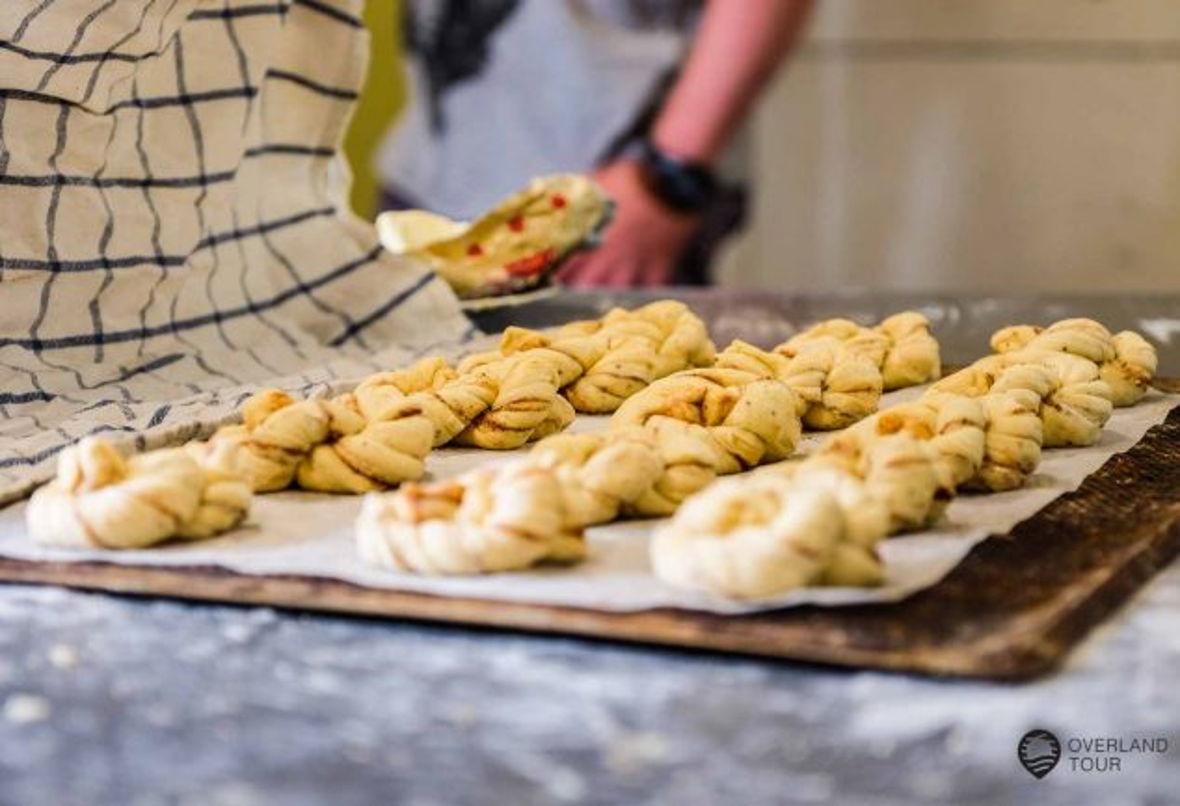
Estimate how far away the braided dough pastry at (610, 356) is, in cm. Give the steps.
Edge pixels: (503, 341), (686, 305)
Real size ≈ 10.3 cm
Size in the image = √((686 - 503)² + (341 - 305)²) = 187 px
Focal length ≈ 2970 px
Depth = focal length × real size / size in the image = 2970 × 10.3 / 187 = 163.6 cm
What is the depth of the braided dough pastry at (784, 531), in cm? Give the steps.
Edge pixels: (649, 546), (890, 517)
Real size ≈ 9.9 cm
Size in the image = √((890 - 649)² + (546 - 517)²) = 243 px
Depth = focal length × real size / size in the image = 2970 × 9.9 / 243 = 121.0 cm
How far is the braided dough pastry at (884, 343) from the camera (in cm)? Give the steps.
Edge pixels: (776, 352), (935, 336)
Real size ≈ 9.0 cm
Size in the image = √((935 - 776)² + (352 - 336)²) = 160 px
Depth = focal length × real size / size in the image = 2970 × 9.0 / 160 = 167.1 cm
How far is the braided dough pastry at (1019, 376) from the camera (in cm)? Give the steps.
Edge pixels: (954, 372), (1096, 440)
Real size ≈ 7.9 cm
Size in the image = √((1096 - 954)² + (440 - 372)²) = 157 px
Depth = focal length × real size / size in the image = 2970 × 7.9 / 157 = 149.4 cm
